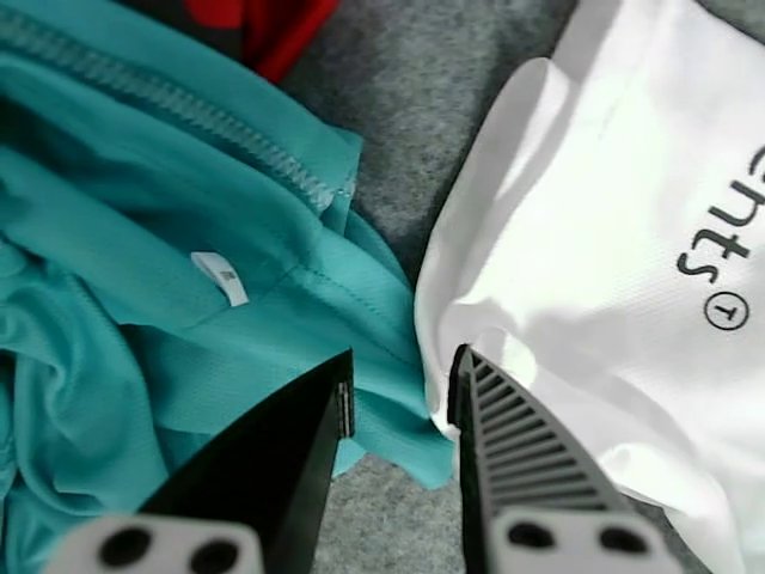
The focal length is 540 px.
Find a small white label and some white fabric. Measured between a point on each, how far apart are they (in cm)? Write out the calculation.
Small white label: pixel (210, 263), depth ≈ 13.7 cm
White fabric: pixel (599, 220), depth ≈ 15.7 cm
Difference across the image ≈ 10.7 cm
Depth difference = 15.7 - 13.7 = 2.0 cm
Distance = √(difference across the image² + depth difference²) = √(10.7² + 2.0²) = 10.9 cm
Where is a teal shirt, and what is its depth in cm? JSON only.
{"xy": [150, 154], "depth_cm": 12.6}
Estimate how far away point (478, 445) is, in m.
0.095
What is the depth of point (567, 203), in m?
0.153
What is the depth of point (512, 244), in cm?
15.1
